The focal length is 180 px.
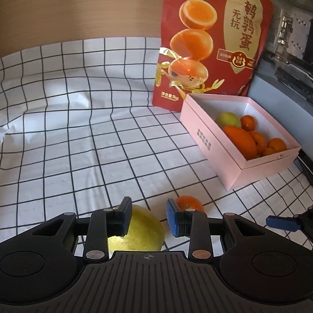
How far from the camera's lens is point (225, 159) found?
0.869 feet

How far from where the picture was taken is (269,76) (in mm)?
435

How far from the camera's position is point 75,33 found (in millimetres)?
281

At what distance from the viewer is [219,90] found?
37.5 centimetres

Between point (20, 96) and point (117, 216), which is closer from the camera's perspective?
point (117, 216)

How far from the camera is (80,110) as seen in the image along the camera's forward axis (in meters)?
0.317

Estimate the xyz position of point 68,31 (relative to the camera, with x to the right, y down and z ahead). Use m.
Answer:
(-0.178, -0.259, 0.272)

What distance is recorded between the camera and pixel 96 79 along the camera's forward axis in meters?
0.338

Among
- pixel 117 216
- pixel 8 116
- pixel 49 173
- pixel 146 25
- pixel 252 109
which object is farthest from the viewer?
pixel 252 109

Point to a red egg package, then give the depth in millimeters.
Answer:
[212, 48], 309 millimeters

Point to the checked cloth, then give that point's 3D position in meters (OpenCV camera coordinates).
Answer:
[75, 144], at (-0.144, -0.021, 0.298)

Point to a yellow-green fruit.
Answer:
[142,235]

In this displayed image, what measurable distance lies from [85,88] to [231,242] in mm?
349

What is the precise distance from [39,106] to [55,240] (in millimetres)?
330

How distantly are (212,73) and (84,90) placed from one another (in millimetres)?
270

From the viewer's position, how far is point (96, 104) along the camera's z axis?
0.334 m

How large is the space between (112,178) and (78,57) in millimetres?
274

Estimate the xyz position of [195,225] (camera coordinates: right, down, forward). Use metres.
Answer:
(0.019, 0.034, 0.083)

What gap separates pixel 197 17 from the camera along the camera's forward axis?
26.6 centimetres

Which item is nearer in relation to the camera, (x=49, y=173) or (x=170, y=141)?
(x=49, y=173)
